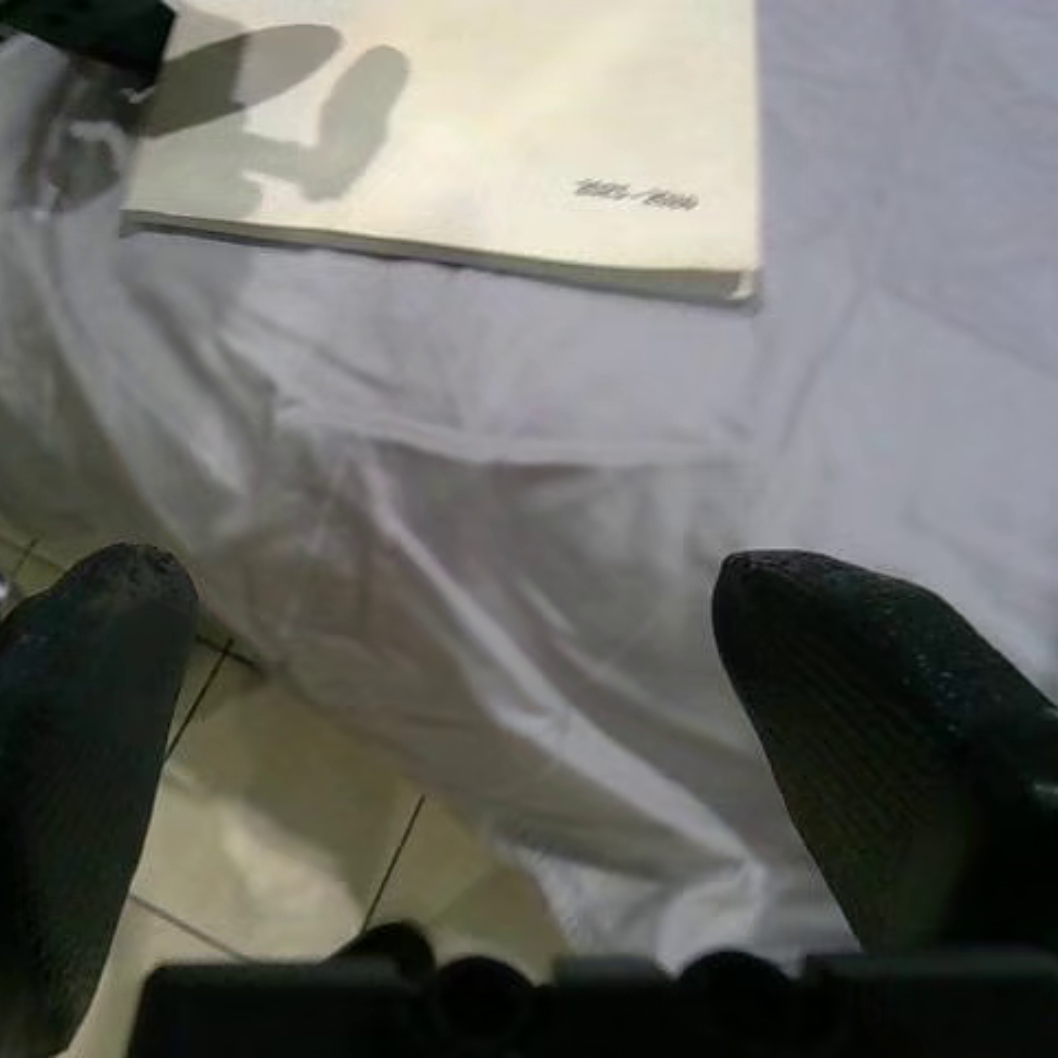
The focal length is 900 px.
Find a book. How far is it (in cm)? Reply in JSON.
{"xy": [556, 142], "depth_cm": 28.7}
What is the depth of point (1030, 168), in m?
0.28
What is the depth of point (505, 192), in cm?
28.1
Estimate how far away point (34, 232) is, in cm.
28.7
